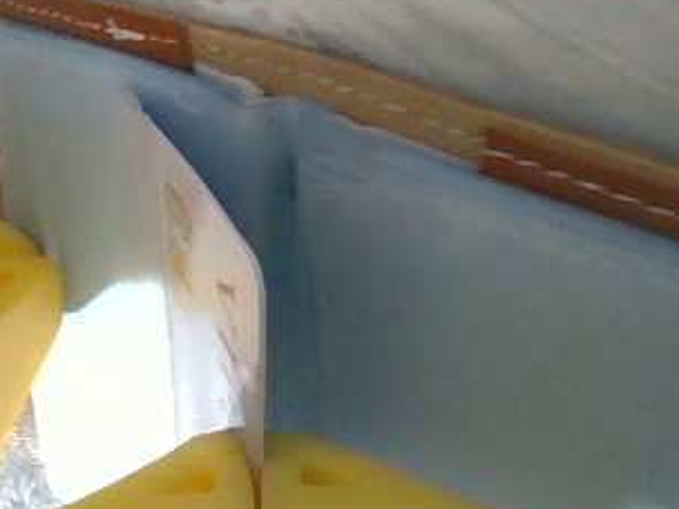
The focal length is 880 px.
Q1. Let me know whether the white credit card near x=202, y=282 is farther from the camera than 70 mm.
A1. yep

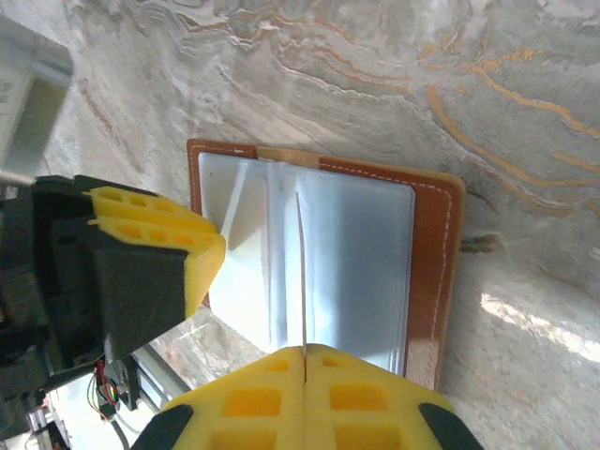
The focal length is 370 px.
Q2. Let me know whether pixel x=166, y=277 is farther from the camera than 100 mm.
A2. yep

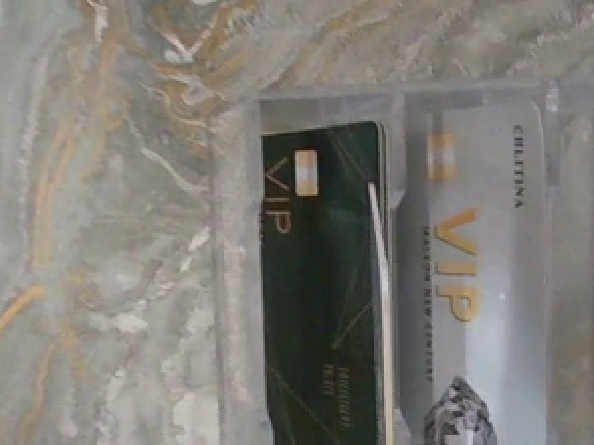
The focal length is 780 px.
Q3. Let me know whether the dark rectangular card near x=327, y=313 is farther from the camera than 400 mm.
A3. nope

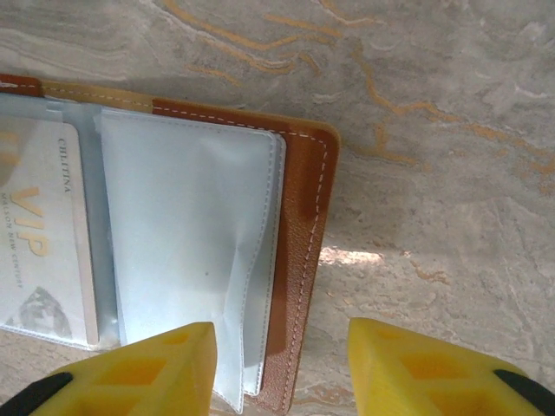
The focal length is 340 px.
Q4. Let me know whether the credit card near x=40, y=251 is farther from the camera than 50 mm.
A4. yep

